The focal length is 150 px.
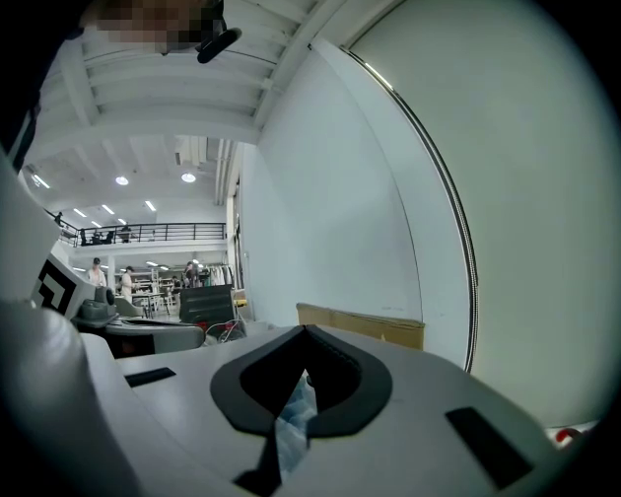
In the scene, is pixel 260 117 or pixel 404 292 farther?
pixel 260 117

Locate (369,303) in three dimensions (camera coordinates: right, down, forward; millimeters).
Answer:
(175, 163, 411)

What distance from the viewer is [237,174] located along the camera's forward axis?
5.03 metres

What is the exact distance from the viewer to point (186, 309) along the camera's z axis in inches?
39.57

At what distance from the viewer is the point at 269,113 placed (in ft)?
3.82

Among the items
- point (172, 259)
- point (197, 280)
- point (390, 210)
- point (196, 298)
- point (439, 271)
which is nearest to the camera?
point (439, 271)

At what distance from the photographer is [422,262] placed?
277 millimetres

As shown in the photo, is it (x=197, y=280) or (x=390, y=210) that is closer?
(x=390, y=210)

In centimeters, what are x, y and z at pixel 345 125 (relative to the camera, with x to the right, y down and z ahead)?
(13.4, -47.1, 46.7)

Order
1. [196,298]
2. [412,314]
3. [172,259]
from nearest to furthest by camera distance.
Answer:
[412,314] → [196,298] → [172,259]

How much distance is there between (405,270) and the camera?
1.063 feet

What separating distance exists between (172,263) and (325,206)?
7.08m

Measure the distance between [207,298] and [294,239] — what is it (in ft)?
3.32

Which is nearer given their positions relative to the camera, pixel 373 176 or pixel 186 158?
pixel 373 176

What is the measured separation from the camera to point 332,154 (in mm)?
534

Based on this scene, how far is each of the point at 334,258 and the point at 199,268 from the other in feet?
7.73

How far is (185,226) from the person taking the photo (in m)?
5.20

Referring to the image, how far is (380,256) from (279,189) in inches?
32.81

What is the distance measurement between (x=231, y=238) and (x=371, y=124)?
20.611ft

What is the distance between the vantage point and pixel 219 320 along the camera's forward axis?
1.13 metres

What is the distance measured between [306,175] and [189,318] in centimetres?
143.4

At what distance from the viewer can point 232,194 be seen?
19.311 ft

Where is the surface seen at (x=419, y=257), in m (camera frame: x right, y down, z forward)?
(0.239, 0.020, 0.283)
